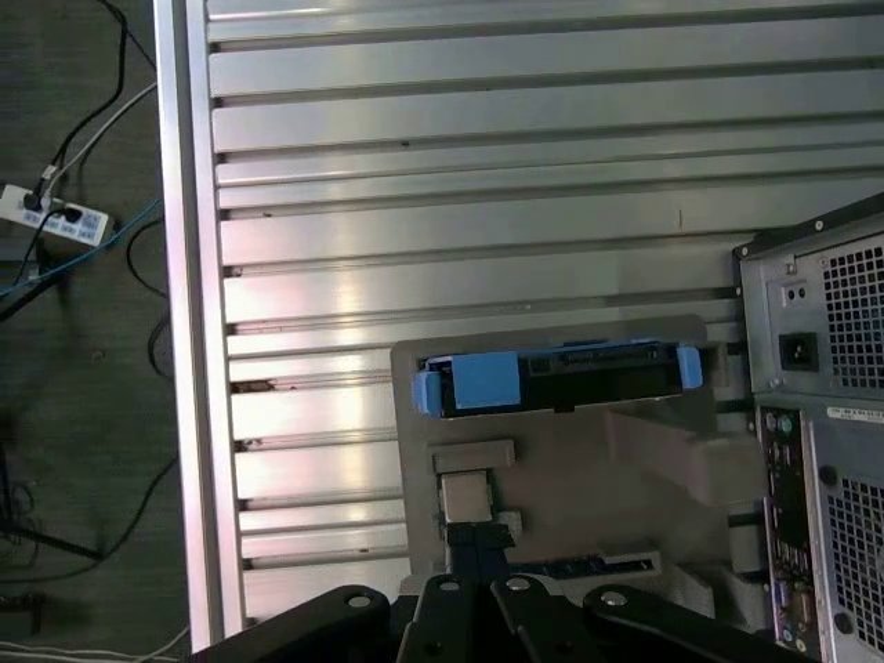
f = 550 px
How long is the disk located at column 485, row 380 from one end to the other? Reply in plain English.

Looks like 11.4 cm.

please estimate depth for the small silver square chip located at column 464, row 495
Reply in plain English.

Roughly 35.7 cm from the viewpoint.

Can you estimate how wide the disk located at column 485, row 380 actually is? Reply in plain English.

2.5 cm, roughly.

what depth is the disk located at column 485, row 380 at
Reply in plain English.

21.7 cm, roughly.

